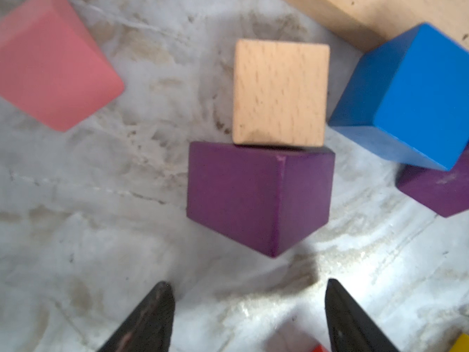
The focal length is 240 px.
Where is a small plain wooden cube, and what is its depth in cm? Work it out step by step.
Location: (280, 71)
Opposite edges: (234, 91), (326, 96)
Size in pixels = √((326 - 234)² + (96 - 91)²) = 92 px
Physical size ≈ 2.8 cm
Distance from the camera = focal length × physical size / size in pixels = 240 × 2.8 / 92 = 7.3 cm
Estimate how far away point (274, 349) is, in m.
0.097
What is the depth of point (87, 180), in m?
0.084
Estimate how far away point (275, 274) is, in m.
0.093
